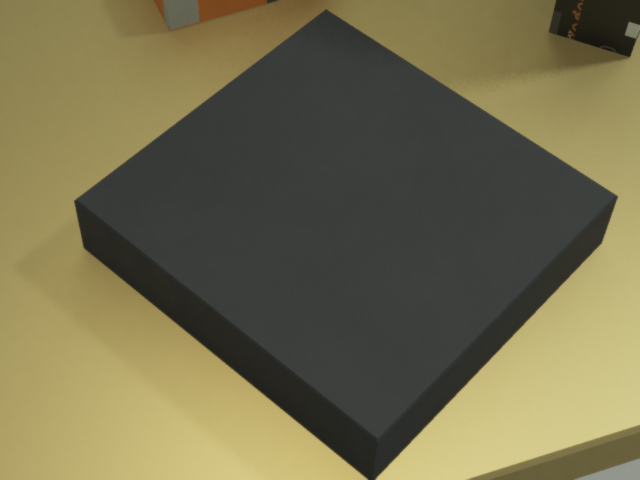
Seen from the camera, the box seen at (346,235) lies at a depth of 488 mm.
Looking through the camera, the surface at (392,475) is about 464 mm away.
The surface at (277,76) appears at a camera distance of 537 mm.
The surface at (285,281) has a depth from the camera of 474 mm.
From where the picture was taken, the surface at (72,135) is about 557 mm away.
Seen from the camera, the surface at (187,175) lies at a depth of 503 mm.
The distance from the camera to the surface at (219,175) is 504 mm.
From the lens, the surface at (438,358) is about 456 mm away.
